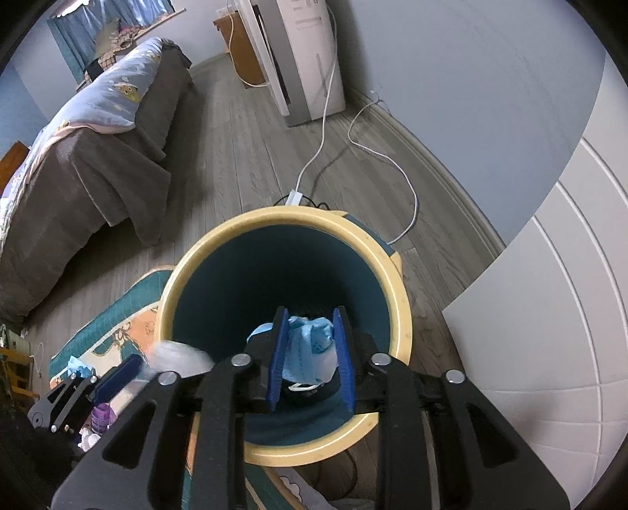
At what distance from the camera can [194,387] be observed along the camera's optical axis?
0.068 meters

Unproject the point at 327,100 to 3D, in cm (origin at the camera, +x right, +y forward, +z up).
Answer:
(5.7, 72.2, 55.1)

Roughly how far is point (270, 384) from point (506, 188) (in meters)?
0.462

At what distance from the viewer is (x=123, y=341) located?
0.832 ft

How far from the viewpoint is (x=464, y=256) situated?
1.470 feet

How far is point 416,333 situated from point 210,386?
1.405ft

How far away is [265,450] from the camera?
0.494 ft

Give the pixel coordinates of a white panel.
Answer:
(550, 314)

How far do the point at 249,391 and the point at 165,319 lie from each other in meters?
0.211

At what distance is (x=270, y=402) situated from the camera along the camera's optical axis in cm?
6.5

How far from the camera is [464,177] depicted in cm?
42.1

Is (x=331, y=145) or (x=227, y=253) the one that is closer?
(x=227, y=253)

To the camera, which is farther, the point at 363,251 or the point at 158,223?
the point at 158,223

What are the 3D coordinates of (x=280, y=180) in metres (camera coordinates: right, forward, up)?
(-0.087, 0.664, 0.219)

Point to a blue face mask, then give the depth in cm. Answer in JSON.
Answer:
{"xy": [310, 349], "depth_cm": 11.0}

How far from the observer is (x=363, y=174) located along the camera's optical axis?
609 mm

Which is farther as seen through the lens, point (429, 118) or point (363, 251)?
point (429, 118)

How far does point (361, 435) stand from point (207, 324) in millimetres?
224

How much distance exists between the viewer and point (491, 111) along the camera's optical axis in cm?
25.7
